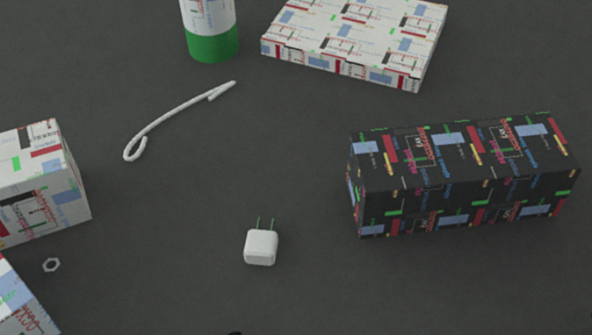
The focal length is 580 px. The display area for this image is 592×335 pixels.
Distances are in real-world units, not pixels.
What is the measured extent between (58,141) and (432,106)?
0.381 meters

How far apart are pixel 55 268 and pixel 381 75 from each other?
38.5cm

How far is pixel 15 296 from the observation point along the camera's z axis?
427 millimetres

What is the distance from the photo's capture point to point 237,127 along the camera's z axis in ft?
2.031

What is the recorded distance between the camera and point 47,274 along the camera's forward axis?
50.5cm

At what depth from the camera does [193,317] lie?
47.9 centimetres

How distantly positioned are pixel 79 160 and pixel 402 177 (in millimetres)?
326

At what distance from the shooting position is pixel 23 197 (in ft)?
1.615

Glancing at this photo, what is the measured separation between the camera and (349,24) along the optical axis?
69.8 cm

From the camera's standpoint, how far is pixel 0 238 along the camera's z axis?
0.514 meters

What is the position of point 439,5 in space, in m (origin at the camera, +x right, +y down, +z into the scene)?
(0.182, -0.205, 0.721)

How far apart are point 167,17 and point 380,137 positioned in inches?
14.84

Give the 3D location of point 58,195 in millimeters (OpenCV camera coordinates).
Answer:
(-203, 24, 506)

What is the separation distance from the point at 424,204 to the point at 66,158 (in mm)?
310

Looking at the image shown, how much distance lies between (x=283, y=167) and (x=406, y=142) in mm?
135

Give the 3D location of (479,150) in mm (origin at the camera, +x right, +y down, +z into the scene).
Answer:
(160, -15, 499)

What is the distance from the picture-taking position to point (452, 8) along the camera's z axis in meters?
0.758

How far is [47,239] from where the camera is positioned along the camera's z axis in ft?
1.742
